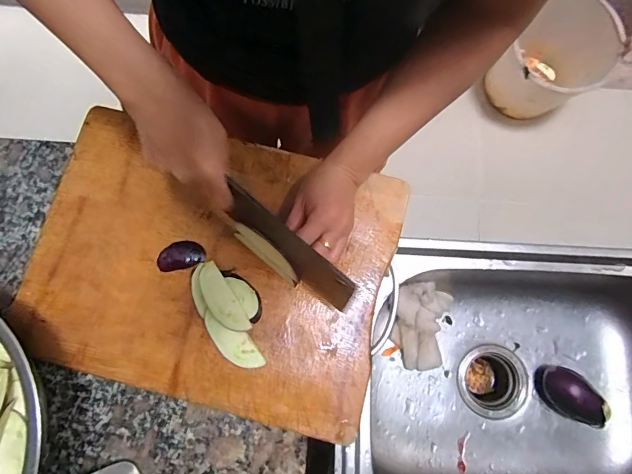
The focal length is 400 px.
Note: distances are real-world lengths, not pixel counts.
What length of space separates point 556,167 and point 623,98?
0.31 metres

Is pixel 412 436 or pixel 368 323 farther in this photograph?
pixel 412 436

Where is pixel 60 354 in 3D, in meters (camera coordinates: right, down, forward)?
(-0.272, 0.125, 0.405)

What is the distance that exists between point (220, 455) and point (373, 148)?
1.179ft

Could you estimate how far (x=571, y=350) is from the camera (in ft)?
2.13

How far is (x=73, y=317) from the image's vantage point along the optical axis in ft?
1.35

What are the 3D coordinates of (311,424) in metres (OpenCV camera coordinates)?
(-0.006, 0.193, 0.410)

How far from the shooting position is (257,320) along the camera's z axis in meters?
0.43

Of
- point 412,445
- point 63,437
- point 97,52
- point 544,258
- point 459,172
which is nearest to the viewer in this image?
point 97,52

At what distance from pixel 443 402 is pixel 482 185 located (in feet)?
2.96

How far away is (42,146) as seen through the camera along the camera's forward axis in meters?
0.47

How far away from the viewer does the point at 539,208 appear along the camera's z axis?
1352 millimetres

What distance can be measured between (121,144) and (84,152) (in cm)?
4.4

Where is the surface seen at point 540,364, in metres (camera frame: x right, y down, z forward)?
(0.345, 0.198, 0.641)

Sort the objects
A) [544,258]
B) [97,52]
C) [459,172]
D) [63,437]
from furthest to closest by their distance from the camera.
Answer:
[459,172] > [544,258] > [63,437] > [97,52]

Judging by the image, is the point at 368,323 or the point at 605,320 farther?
the point at 605,320

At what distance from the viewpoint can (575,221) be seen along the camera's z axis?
4.392 ft

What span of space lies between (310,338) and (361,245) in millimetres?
118

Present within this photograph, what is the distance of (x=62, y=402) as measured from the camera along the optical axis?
1.357ft

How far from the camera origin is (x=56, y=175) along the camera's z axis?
0.46m

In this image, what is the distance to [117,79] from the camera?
294 mm

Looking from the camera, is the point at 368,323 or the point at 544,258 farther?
the point at 544,258

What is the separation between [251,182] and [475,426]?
0.49 metres
